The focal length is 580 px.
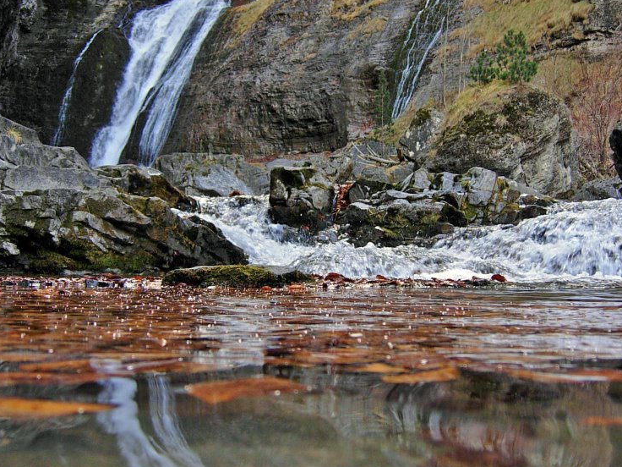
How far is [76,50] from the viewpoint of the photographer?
29.2 meters

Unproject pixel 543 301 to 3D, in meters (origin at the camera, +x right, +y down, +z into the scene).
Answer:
(1.41, 0.41, 3.44)

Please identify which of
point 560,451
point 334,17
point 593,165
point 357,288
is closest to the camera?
point 560,451

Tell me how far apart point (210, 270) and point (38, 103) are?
87.8 ft

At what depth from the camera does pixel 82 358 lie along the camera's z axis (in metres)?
1.29

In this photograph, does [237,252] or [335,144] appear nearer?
[237,252]

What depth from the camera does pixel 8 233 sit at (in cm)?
843

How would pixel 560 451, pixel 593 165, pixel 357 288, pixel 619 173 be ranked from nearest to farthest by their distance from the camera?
1. pixel 560 451
2. pixel 357 288
3. pixel 619 173
4. pixel 593 165

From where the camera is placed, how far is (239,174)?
1932cm

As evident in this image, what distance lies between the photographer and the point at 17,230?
27.8 ft

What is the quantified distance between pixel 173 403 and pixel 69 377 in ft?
0.97

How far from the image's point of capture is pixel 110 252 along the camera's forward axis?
8.42 metres

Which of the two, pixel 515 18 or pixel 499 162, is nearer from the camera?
pixel 499 162

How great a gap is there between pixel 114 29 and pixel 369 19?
517 inches

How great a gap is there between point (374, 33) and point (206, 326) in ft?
90.5

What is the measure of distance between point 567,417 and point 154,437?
51 cm

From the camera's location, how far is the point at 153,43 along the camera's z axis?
3015 centimetres

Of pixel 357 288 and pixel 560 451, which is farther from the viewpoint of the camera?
pixel 357 288

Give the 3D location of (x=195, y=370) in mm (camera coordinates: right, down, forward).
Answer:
(-216, 259, 1127)

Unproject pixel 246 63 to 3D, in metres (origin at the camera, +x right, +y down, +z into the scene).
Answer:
(-3.19, -8.48, 28.88)

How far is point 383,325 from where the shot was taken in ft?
6.71

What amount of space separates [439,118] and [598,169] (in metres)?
4.82

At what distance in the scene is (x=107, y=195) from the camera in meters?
9.21
